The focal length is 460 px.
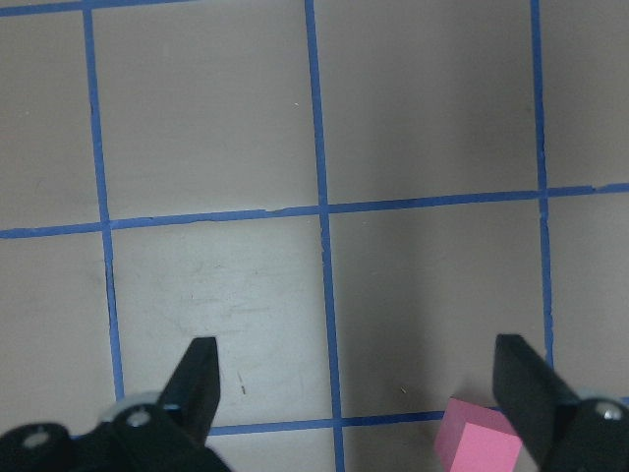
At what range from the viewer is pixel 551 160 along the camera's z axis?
496 millimetres

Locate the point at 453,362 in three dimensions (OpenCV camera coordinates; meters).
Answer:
(0.145, 0.142, 0.509)

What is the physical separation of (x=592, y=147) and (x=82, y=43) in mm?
560

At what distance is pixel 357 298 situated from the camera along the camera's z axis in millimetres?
505

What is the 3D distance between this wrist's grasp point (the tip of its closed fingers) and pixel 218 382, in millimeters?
47

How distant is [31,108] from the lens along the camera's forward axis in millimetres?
494

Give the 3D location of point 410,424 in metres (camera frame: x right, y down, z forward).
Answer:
(0.098, 0.212, 0.512)

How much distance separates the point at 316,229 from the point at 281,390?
184 millimetres

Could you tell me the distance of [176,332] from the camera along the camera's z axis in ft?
1.666

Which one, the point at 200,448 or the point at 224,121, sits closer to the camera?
the point at 200,448

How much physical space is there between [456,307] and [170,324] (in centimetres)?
31.6

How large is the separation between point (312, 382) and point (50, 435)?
17.19 inches

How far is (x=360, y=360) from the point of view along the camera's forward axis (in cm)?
50.9

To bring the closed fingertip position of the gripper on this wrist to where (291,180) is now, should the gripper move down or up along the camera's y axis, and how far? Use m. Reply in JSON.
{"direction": "up", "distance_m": 0.097}

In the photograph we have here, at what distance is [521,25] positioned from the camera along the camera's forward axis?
48.9 cm

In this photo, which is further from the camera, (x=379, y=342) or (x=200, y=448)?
(x=379, y=342)

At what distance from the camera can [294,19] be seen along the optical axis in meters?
0.489

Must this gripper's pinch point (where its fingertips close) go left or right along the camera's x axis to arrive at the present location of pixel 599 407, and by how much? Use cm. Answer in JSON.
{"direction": "right", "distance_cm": 4.9}

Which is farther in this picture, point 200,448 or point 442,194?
point 442,194

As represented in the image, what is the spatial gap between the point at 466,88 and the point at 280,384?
38.2 cm

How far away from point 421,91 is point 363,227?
15.8cm

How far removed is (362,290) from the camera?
0.505 meters

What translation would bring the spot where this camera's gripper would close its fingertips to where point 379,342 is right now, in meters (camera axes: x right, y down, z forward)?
(0.052, 0.081, 0.349)

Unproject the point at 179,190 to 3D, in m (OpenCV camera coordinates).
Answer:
(-0.156, -0.048, 0.499)

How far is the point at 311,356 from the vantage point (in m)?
0.509
